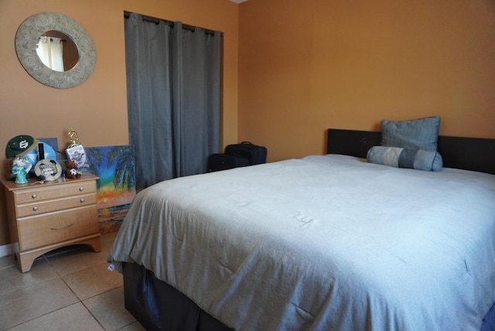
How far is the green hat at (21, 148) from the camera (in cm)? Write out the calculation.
Edges: (5, 150), (37, 140)
Actual span ~ 26.4 cm
Apparent span = sqrt((37 - 5)**2 + (150 - 140)**2) = 34 px
Focal length ~ 310 px
Distance = focal length * actual span / apparent span = 310 * 26.4 / 34 = 240.7 cm
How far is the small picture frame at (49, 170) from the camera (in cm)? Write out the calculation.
Edges: (33, 169), (62, 169)
Actual span ~ 21.6 cm
Apparent span = 62 - 33 = 29 px
Distance = focal length * actual span / apparent span = 310 * 21.6 / 29 = 230.9 cm
